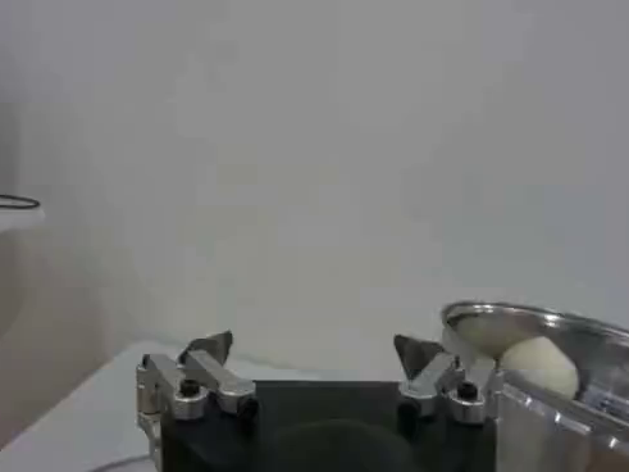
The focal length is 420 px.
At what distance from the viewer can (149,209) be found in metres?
0.697

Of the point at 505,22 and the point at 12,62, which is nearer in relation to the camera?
the point at 505,22

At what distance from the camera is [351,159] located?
660 millimetres

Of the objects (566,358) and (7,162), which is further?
(7,162)

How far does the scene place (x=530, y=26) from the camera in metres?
0.610

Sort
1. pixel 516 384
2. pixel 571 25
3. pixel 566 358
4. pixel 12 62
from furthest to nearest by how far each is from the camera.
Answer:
pixel 12 62, pixel 571 25, pixel 566 358, pixel 516 384

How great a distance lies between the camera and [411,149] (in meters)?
0.650

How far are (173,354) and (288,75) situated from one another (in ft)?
1.589

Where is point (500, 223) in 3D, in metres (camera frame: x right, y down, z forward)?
(0.282, -0.018, 0.656)

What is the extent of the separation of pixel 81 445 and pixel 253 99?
51.5cm

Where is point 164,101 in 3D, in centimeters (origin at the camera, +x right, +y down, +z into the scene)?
(-24.3, -21.7, 67.2)

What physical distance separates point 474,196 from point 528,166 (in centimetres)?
8.8

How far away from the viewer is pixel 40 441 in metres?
0.433

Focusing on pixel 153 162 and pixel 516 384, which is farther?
pixel 153 162

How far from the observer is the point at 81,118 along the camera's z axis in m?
0.687

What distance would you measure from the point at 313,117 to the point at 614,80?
42.8cm

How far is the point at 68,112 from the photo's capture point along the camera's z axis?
27.07 inches

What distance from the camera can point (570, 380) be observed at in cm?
43.6

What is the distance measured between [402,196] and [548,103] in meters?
0.245

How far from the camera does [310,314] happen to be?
0.700m

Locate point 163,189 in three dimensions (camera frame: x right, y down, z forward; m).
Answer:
(-0.252, -0.078, 0.691)

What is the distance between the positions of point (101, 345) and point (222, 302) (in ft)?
0.788

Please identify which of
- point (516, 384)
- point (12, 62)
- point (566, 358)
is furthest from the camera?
point (12, 62)
